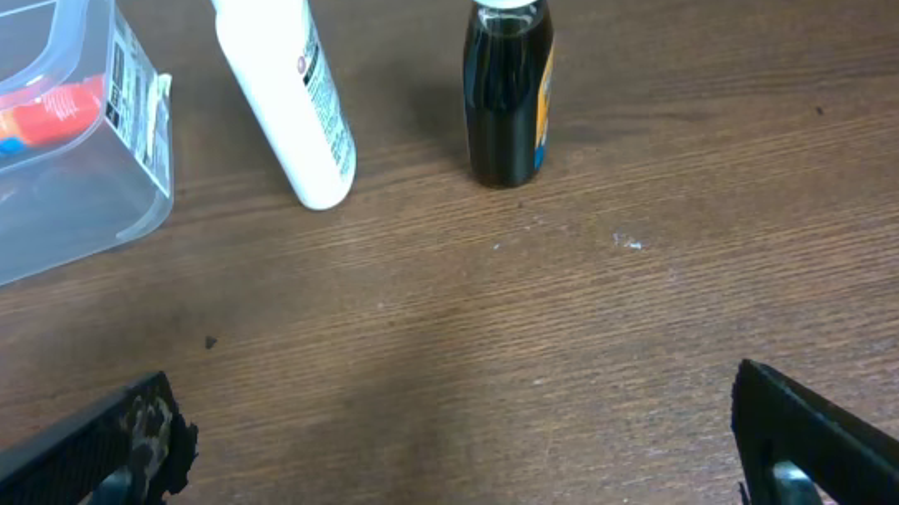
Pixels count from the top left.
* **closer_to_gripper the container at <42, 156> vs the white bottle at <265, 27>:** The white bottle.
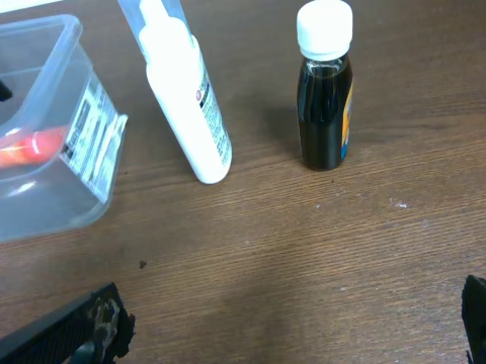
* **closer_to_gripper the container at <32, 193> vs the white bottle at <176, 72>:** The white bottle.
